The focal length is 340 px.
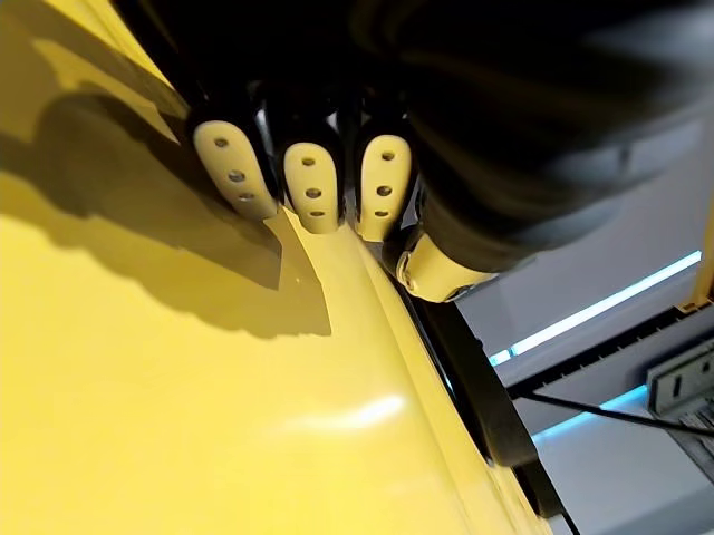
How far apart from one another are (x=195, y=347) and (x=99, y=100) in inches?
2.52

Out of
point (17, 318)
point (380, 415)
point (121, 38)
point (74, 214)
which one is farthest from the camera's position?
point (380, 415)

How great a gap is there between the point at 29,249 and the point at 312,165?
0.183 feet

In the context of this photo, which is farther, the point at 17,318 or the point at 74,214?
the point at 74,214

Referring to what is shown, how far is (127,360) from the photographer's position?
0.062 m

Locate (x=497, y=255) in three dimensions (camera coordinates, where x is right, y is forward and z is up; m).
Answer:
(0.028, 0.072, 0.004)

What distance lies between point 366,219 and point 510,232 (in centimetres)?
4.1

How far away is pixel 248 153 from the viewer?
0.083 meters

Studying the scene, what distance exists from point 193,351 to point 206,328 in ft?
0.036

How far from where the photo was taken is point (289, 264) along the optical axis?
130 mm

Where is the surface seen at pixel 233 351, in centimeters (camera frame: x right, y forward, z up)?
(-3.9, 9.8, -2.2)

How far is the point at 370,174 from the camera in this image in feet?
0.266

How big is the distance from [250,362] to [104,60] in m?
0.088

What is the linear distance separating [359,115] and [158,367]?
68mm

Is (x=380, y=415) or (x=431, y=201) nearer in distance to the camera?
(x=431, y=201)

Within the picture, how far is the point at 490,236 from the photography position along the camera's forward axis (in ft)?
0.223

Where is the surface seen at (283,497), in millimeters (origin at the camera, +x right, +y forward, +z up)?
(-20, 83, -55)

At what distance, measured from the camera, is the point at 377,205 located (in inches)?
3.56

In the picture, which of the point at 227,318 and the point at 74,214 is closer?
the point at 74,214

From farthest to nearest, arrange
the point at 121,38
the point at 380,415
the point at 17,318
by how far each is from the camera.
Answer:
the point at 380,415 → the point at 121,38 → the point at 17,318

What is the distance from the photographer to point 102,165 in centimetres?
8.9

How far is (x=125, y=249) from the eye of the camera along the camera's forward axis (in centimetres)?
8.1

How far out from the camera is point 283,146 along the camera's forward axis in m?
0.080
